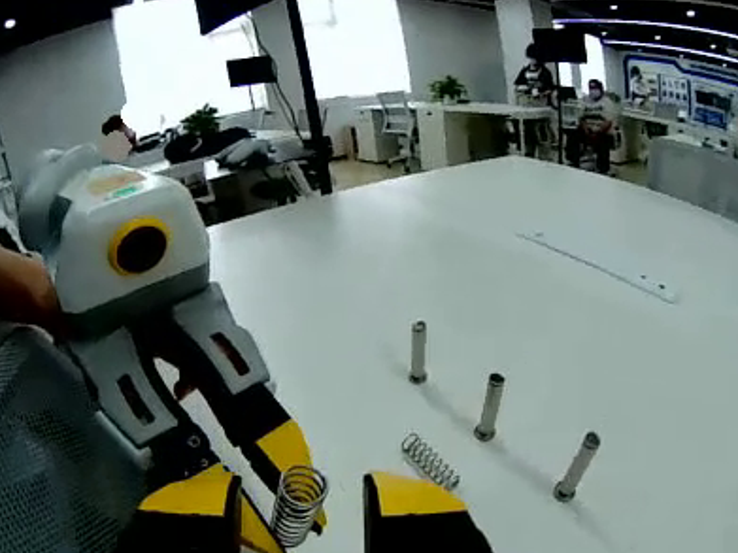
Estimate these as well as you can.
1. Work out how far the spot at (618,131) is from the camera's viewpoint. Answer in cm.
about 392.0 cm
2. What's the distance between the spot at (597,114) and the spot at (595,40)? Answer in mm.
about 2798 mm
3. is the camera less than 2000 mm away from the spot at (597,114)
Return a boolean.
false
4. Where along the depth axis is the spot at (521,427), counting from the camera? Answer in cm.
about 28.5 cm
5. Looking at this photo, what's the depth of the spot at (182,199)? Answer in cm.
about 14.8 cm
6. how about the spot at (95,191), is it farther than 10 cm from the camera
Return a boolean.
true
